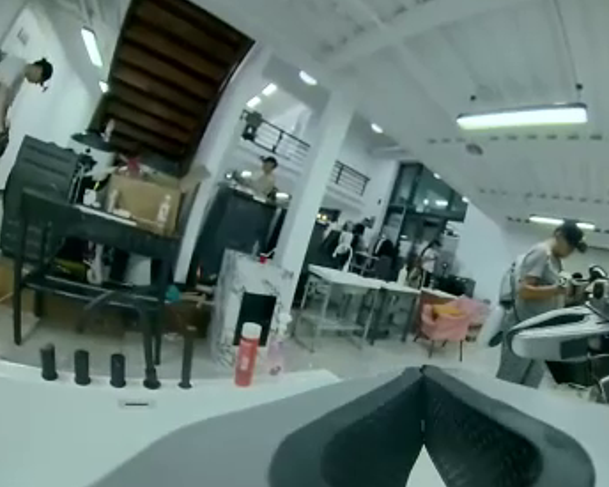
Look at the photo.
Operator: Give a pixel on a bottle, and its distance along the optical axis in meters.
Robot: (248,356), 0.89 m
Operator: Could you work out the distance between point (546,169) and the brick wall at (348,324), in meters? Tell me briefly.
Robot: I don't see the brick wall anywhere in the frame.
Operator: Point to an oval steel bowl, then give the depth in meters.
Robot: I can't answer that: there isn't an oval steel bowl in the photo.
